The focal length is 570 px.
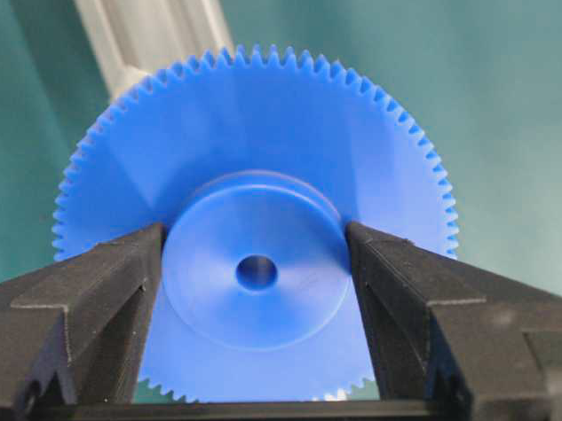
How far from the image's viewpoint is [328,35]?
260mm

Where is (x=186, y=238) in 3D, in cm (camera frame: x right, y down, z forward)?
(-2.4, 0.7, 14.1)

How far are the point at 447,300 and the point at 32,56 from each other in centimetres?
24.8

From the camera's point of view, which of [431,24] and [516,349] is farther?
[431,24]

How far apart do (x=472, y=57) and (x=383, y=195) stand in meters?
0.138

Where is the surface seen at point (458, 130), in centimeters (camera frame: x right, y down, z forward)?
(8.3, -3.8, 26.7)

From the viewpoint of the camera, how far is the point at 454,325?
9.3 cm

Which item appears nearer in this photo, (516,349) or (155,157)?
(516,349)

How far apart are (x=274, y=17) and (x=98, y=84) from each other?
0.092 meters

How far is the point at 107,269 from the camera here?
0.116 meters

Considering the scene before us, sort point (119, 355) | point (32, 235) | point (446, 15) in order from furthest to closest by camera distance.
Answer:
point (32, 235)
point (446, 15)
point (119, 355)

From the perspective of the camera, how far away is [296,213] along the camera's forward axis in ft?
0.449

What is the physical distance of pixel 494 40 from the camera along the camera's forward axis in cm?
25.5

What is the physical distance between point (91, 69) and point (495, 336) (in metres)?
0.240

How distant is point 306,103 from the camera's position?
143 millimetres

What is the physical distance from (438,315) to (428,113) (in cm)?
18.5

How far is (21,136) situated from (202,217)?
190 millimetres

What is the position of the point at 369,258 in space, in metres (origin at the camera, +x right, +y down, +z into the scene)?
(0.021, 0.012, 0.137)

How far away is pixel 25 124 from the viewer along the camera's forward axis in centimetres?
28.3

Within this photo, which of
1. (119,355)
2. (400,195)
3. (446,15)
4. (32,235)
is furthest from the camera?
(32,235)

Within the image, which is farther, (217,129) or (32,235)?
(32,235)

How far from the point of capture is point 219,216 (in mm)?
137

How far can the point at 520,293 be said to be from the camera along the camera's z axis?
0.102 meters
